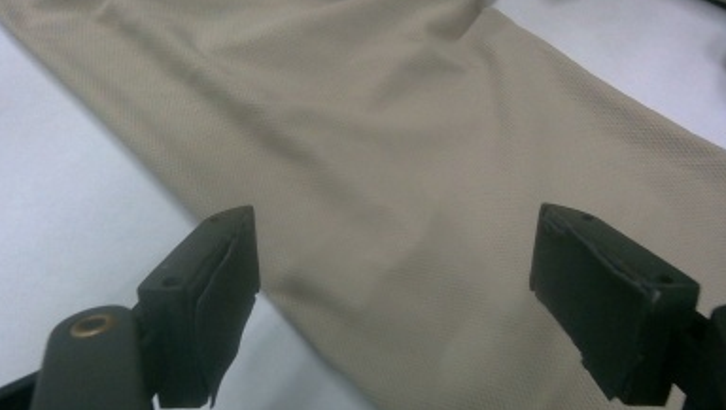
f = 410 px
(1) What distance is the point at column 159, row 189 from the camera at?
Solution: 14.4 cm from the camera.
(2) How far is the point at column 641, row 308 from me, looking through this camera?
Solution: Roughly 6.6 cm.
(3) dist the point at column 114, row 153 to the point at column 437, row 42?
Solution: That's roughly 14.4 cm.
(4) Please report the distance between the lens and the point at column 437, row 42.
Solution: About 18.9 cm from the camera.
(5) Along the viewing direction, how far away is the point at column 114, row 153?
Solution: Somewhere near 15.0 cm.
